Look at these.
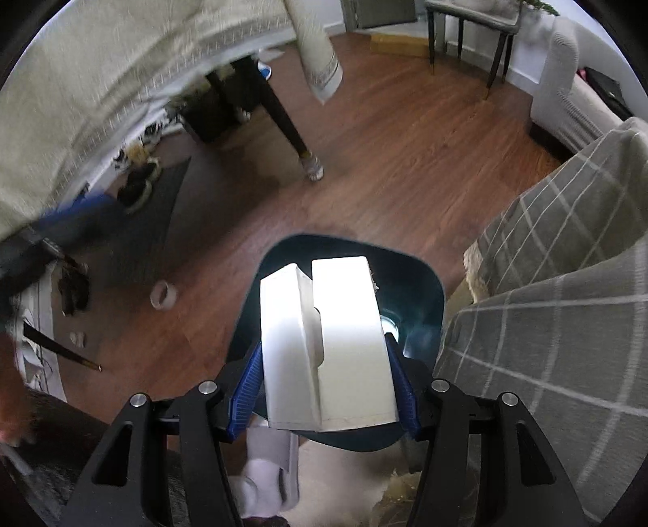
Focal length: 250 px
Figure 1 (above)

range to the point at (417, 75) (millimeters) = 860
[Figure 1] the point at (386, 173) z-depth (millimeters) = 664
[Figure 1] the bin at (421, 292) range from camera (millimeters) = 305
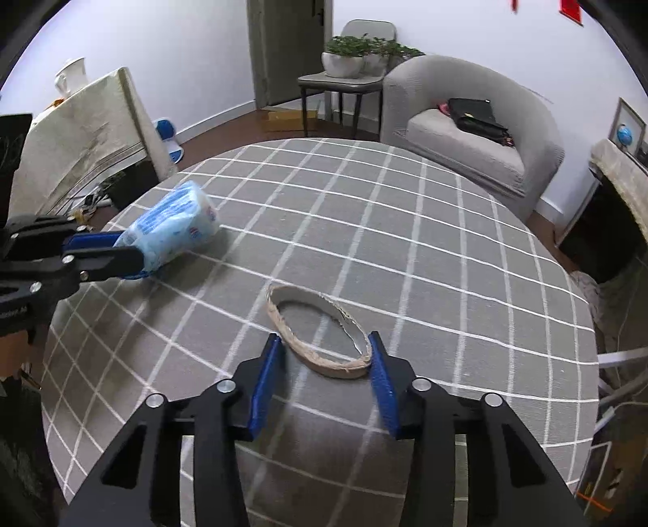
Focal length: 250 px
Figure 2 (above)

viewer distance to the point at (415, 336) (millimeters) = 131
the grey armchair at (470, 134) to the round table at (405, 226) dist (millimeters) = 909
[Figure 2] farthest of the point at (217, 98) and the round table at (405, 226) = point at (217, 98)
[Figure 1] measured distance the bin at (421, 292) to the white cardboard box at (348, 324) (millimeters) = 238
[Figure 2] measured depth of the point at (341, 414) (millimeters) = 108
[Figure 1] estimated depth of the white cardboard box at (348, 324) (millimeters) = 98
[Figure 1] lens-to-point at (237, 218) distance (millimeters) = 702
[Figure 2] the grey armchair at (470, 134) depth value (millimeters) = 738
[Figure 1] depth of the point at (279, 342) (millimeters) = 97
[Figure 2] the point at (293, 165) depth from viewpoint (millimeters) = 237
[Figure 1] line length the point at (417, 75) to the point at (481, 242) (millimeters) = 1106
